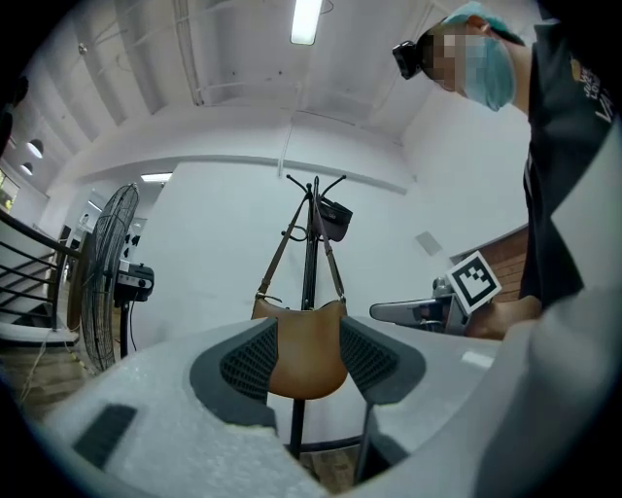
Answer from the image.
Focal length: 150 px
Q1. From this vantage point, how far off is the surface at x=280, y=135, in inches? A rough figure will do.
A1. 49 in

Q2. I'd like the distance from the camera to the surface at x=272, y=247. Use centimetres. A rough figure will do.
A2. 91 cm

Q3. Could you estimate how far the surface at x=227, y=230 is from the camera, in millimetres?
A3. 898 mm

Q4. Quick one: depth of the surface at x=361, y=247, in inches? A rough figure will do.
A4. 40 in

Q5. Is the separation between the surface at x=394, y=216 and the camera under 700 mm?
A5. No

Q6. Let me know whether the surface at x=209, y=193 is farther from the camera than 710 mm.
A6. Yes

